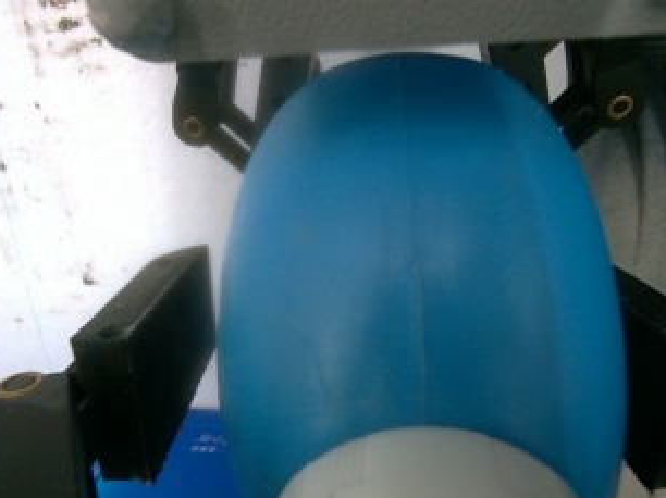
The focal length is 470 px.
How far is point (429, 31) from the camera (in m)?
0.061
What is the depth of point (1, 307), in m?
0.289
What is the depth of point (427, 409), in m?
0.058
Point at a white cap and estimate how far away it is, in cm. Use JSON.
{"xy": [410, 472], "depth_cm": 5.0}
